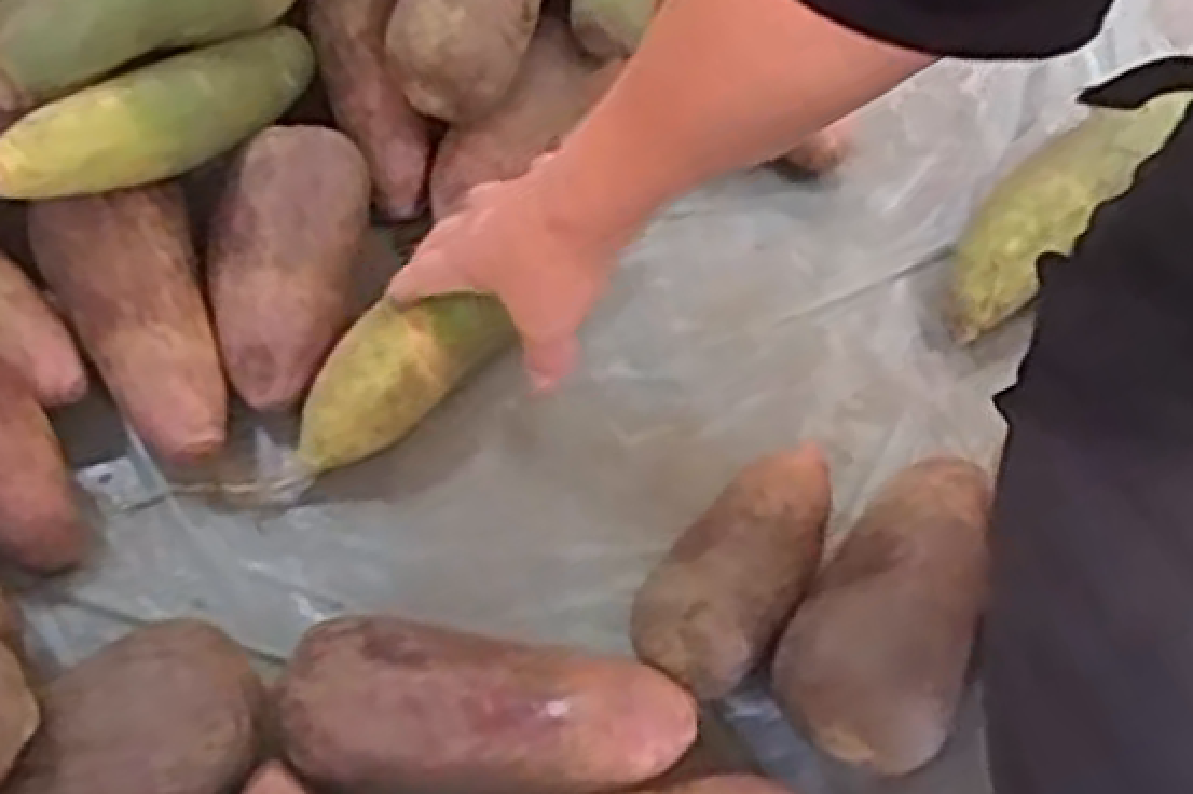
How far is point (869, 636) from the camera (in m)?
0.591
